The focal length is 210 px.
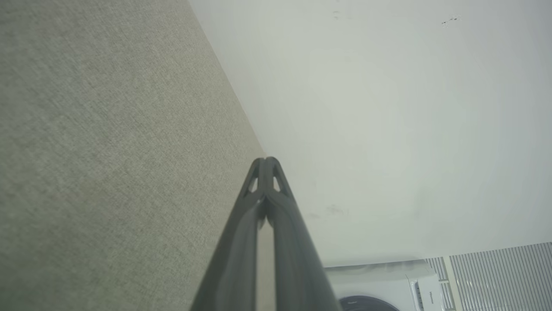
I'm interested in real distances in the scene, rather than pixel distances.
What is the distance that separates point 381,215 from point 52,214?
3.424ft

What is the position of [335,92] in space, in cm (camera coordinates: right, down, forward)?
(16.9, -16.3, 60.7)

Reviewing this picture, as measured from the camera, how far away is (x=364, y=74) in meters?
0.569

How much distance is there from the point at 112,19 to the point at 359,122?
2.071 feet

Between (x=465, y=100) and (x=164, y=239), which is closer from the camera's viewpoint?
(x=164, y=239)

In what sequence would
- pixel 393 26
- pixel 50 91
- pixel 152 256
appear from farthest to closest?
pixel 393 26 → pixel 152 256 → pixel 50 91

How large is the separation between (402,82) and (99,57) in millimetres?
647

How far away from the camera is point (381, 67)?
55.5 cm

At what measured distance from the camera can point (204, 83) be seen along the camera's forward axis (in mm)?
287

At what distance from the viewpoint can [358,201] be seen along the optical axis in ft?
2.907

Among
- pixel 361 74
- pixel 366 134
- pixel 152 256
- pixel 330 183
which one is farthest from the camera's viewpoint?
pixel 330 183

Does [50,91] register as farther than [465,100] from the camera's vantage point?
No

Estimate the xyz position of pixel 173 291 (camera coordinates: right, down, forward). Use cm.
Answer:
(-8.9, 12.3, 17.7)

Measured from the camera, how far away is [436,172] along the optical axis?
75.4 cm

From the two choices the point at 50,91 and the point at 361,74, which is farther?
the point at 361,74

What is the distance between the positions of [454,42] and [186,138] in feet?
2.142

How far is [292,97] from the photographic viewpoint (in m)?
0.626

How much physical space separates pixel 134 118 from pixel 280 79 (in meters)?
0.473

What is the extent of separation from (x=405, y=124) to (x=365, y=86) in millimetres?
189

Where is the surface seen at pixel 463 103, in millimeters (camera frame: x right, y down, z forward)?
(538, -131, 590)

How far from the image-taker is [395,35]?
0.506 metres

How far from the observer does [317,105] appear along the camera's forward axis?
0.636m

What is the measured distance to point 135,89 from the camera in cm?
17.9
